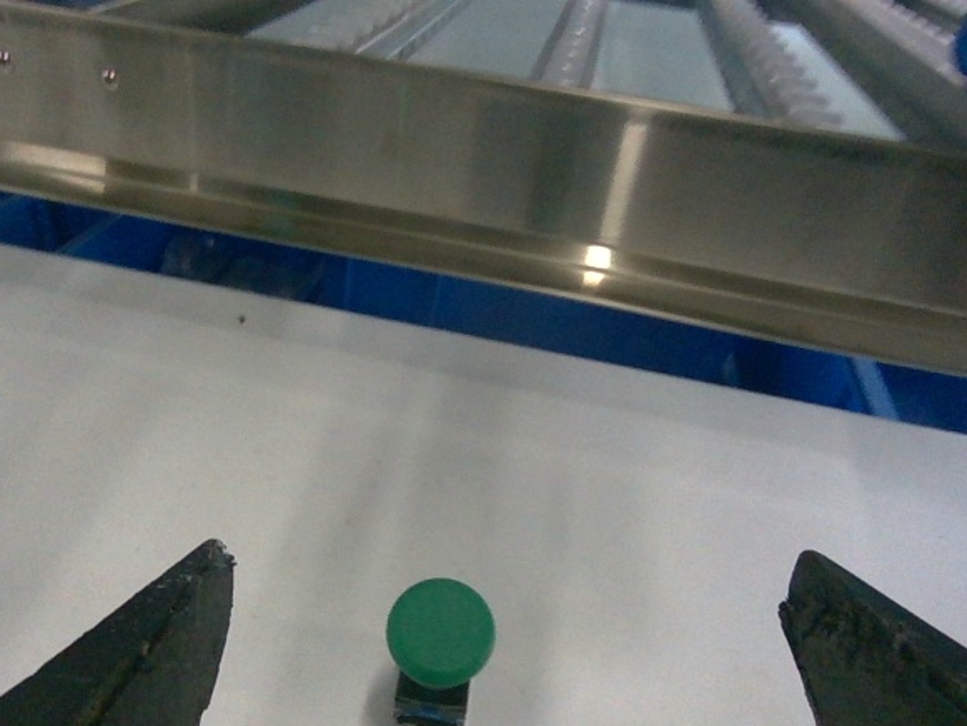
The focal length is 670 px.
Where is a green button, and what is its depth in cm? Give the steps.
Position in the image: (440, 625)
Edges: (440, 578), (440, 688)
Apparent span = 688 − 578 = 110 px
Real span ≈ 3.7 cm
Depth = focal length × real span ÷ apparent span = 670 × 3.7 ÷ 110 = 22.5 cm
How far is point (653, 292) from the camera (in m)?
0.34
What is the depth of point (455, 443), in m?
0.38
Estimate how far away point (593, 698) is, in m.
0.29
